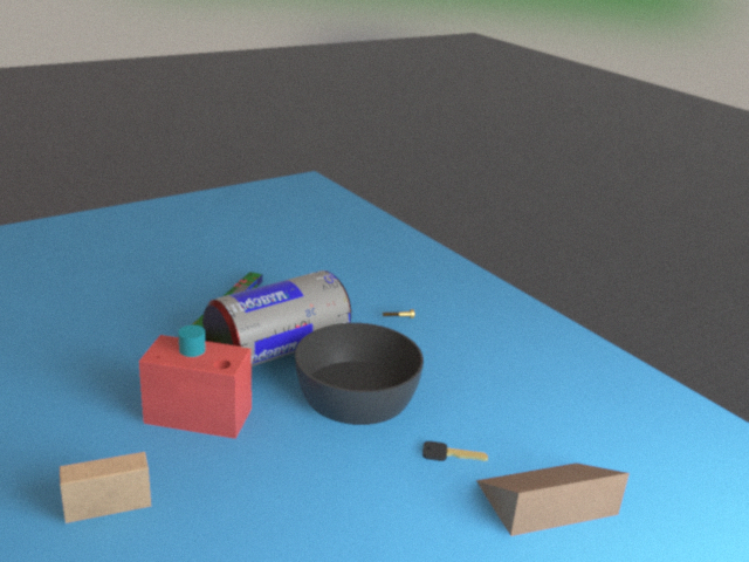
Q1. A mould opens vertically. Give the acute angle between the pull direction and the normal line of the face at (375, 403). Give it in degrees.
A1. 82

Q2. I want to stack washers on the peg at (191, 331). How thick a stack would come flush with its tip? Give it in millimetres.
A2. 17

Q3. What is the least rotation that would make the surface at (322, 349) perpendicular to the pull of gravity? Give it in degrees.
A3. 77

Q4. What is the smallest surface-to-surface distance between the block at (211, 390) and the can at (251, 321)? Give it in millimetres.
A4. 29

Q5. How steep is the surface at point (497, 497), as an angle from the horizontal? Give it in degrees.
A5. 90

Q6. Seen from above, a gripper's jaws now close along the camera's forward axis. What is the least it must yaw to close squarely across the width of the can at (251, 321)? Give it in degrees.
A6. 37

